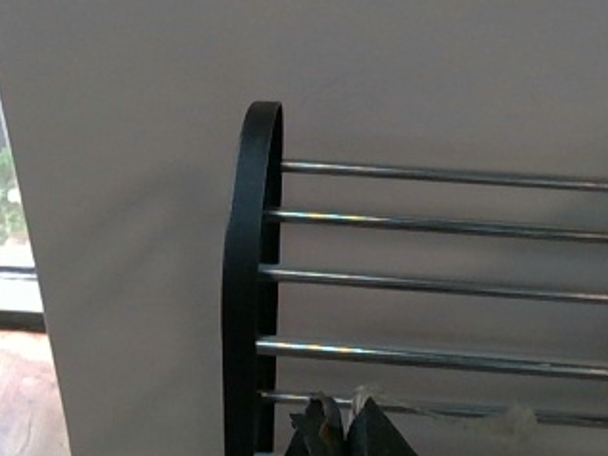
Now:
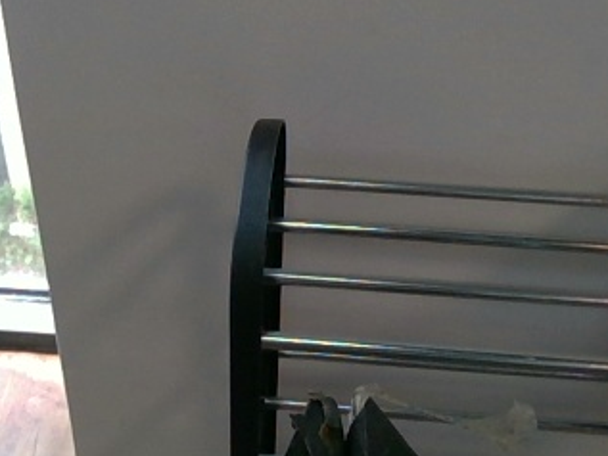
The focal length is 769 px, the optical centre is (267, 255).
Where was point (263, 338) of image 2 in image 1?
[259, 342]
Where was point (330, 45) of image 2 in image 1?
[333, 20]
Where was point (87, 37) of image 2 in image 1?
[73, 12]
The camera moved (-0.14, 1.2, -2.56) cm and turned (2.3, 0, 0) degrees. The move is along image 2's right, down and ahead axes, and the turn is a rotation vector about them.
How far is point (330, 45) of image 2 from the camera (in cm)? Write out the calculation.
In image 1: (333, 20)
Lens distortion: small
Corrected for the turn = (333, 20) rotated by (-2.3, 0, 0) degrees = (332, 53)
Parallax in y = 53 − 45 = 8 px, too small to triangulate
Depth by eye ≈ 50.0 cm
